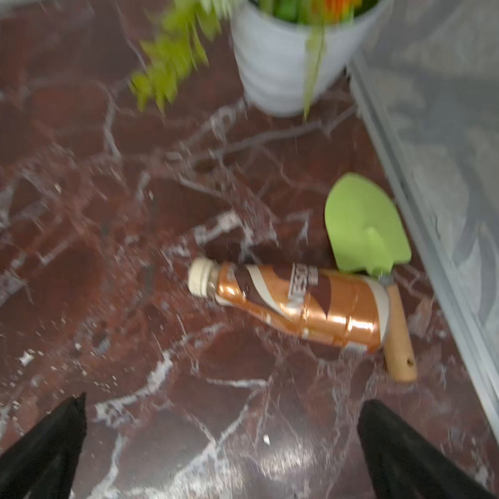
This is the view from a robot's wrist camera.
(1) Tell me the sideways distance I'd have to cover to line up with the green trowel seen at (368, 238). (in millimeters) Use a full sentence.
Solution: Seen from the wrist camera, the green trowel seen at (368, 238) is offset from the fingertips by 143 millimeters right.
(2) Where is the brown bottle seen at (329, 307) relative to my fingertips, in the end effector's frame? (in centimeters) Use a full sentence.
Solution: Move the gripper 8.5 centimeters right, 4.7 centimeters down and 11.6 centimeters forward.
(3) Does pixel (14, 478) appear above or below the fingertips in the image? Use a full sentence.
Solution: Pixel (14, 478) appears below the fingertips in the image.
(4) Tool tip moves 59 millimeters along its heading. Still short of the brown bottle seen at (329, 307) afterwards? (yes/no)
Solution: yes
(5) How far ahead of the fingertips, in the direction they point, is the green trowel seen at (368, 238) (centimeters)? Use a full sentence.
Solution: For the fingertips to be even with the green trowel seen at (368, 238), the arm must advance 18.8 centimeters.
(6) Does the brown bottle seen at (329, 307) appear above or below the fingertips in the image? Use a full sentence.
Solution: In the image, the brown bottle seen at (329, 307) is above the fingertips.
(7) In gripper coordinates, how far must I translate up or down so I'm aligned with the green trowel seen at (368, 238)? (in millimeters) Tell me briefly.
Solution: Go 23 millimeters down.
